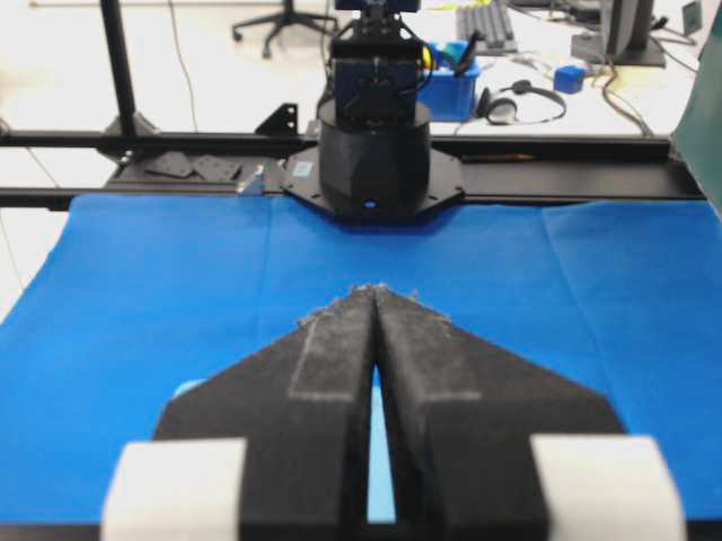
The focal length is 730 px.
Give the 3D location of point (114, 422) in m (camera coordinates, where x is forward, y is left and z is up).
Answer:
(0.508, 0.168, -0.098)

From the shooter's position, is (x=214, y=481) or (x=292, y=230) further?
(x=292, y=230)

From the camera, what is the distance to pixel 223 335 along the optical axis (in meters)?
0.596

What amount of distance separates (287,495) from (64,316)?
58.4 cm

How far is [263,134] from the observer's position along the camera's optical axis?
90.3cm

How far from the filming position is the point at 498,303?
0.636m

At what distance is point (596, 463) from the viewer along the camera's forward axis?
76 mm

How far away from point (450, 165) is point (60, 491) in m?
0.527

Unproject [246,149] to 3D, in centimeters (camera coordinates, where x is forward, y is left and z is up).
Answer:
(88.8, 13.3, 16.0)

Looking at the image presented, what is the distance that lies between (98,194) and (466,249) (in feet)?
1.315

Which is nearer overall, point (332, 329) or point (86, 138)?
point (332, 329)

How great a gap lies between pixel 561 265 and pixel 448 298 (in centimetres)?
12.5

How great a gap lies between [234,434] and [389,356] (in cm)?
5.0

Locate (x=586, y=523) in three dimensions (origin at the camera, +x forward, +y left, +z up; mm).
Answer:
(76, -24, -25)

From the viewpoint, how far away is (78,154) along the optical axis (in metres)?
0.946

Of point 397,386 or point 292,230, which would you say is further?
point 292,230

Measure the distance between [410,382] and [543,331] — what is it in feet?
1.729

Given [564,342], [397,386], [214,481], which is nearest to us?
[214,481]

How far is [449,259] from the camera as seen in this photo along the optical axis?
696 mm

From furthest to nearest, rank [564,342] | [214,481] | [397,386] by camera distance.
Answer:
1. [564,342]
2. [397,386]
3. [214,481]

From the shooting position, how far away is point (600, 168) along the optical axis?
2.821ft

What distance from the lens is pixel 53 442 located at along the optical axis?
0.491 meters

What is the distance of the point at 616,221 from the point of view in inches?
30.21
